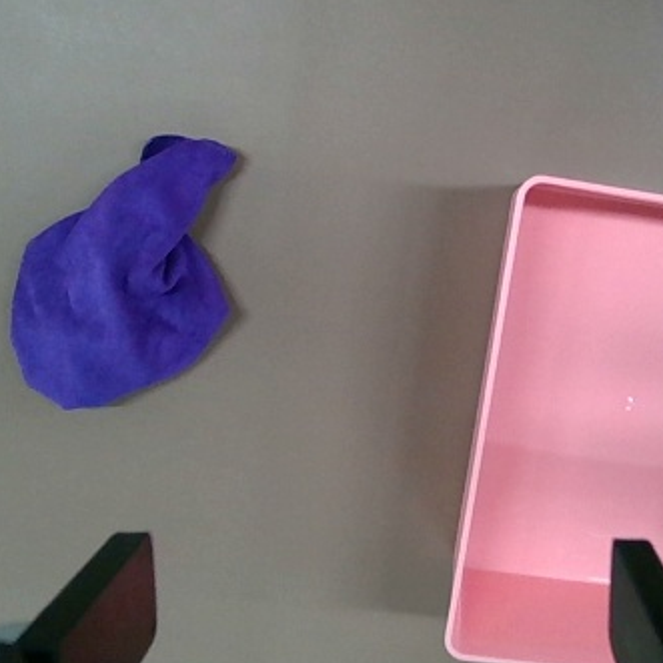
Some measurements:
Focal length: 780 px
Could you tell me how far to the left or right the purple cloth at [121, 285] is from the fingers? -> 20.4 cm to the left
Could you tell me how far to the left or right the pink bin at [477, 449] is from the fingers? -> 3.8 cm to the right
Quick check: fingertips to the pink bin at [477, 449], along the approach axis, how far? -> 34.1 cm
